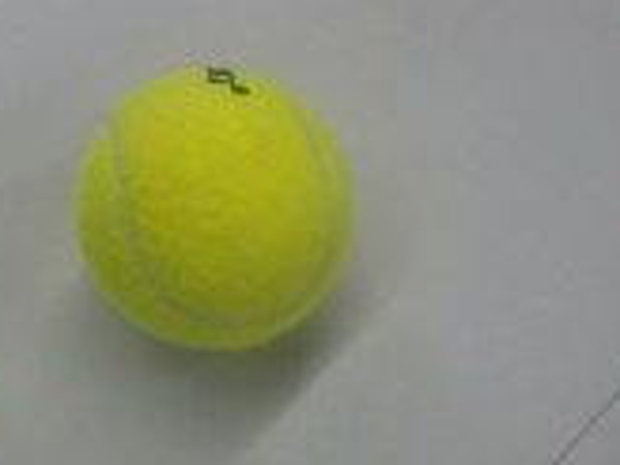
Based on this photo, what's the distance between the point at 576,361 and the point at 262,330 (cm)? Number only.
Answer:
9.4
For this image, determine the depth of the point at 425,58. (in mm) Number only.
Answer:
273
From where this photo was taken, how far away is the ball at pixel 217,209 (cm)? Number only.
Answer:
16.7
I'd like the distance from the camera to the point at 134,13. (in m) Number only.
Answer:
0.269
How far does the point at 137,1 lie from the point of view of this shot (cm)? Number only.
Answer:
27.2
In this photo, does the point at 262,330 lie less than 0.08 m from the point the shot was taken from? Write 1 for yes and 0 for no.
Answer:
0
